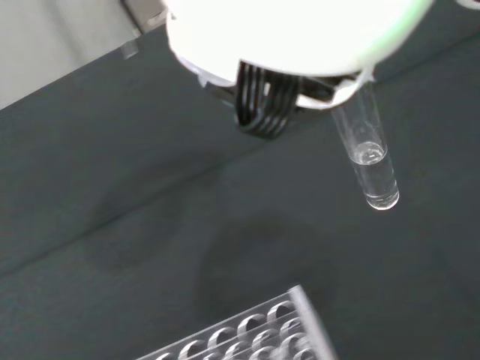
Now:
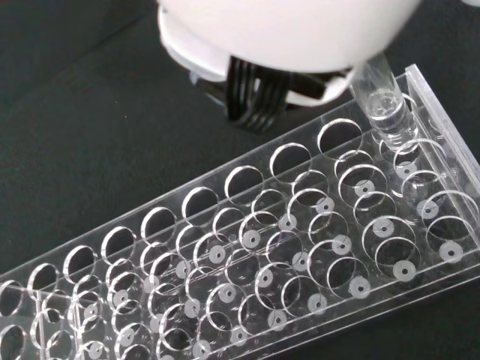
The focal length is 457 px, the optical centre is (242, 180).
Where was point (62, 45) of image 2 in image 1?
[67, 226]
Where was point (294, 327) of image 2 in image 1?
out of view
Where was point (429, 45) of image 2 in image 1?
[321, 259]
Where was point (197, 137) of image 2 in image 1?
[164, 311]
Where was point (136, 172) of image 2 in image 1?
[115, 335]
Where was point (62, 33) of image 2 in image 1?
[68, 216]
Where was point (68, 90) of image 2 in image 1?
[68, 263]
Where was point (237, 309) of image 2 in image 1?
out of view
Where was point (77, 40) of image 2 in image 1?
[79, 223]
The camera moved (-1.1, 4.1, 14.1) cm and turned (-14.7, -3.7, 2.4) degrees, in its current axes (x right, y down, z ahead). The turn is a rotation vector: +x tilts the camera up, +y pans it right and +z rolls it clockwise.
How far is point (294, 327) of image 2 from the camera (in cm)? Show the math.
In image 1: out of view, so can't triangulate
Estimated depth ≈ 24.7 cm
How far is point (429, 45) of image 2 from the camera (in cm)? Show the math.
In image 1: (321, 259)
Lens distortion: small
Without the rotation = (321, 259) rotated by (14.7, 3.7, -2.4) degrees = (352, 137)
Disparity in y = 137 - 45 = 92 px
Pixels from centre = 137 - 180 = -43 px
Depth = (focal length * move down - pixels from centre * move ahead) / disparity = (457 * 4.1 - (-43) * 14.1) / 92 = (1873.7 - (-606.3)) / 92 = 2480 / 92 = 27.0 cm
